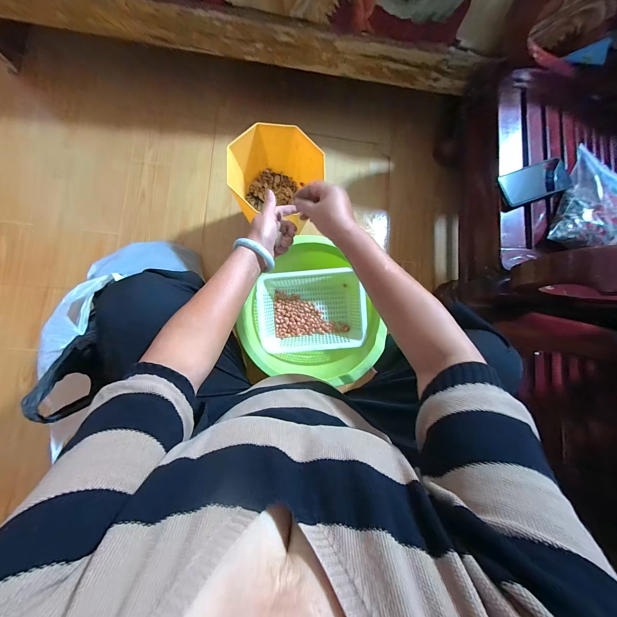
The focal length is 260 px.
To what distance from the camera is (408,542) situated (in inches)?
7.07

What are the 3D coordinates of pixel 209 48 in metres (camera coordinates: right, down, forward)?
(-0.256, -0.671, 0.673)

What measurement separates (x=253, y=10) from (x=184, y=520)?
3.094ft

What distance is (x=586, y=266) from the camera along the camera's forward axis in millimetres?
412

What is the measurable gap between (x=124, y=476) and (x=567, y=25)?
47.24 inches

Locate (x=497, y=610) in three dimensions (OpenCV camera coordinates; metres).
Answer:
(0.102, 0.163, 0.141)

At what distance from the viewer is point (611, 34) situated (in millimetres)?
671

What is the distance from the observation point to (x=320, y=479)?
8.76 inches

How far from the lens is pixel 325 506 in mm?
204

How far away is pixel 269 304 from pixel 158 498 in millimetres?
592

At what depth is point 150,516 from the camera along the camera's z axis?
179 millimetres

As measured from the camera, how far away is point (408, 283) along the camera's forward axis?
0.33 meters

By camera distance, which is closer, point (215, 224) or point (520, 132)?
point (520, 132)

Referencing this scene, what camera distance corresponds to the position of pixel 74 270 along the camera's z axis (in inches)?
29.73

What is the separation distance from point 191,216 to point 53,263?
39.9 cm

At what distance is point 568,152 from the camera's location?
619mm

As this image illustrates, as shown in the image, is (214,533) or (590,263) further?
(590,263)

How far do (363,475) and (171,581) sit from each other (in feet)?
0.48

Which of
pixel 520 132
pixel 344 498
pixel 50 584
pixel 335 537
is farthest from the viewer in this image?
pixel 520 132

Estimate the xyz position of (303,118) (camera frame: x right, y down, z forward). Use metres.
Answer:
(-0.019, -0.691, 0.950)

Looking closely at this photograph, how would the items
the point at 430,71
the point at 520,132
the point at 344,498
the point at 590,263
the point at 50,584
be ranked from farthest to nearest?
the point at 430,71, the point at 520,132, the point at 590,263, the point at 344,498, the point at 50,584

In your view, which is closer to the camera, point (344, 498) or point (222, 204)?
point (344, 498)

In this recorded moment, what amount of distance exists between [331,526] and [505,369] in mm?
384
